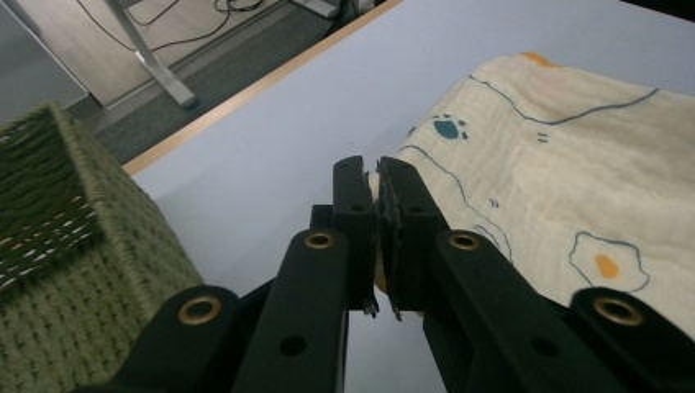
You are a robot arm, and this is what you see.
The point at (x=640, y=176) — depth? The z-distance from the camera to the point at (x=640, y=176) is 253 millimetres.
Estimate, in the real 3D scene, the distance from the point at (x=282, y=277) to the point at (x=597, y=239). The distance of the point at (x=282, y=277) from the point at (x=597, y=239) is about 258 millimetres.
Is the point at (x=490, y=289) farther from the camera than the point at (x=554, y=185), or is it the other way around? Out of the point at (x=490, y=289) and the point at (x=554, y=185), the one further from the camera is the point at (x=554, y=185).
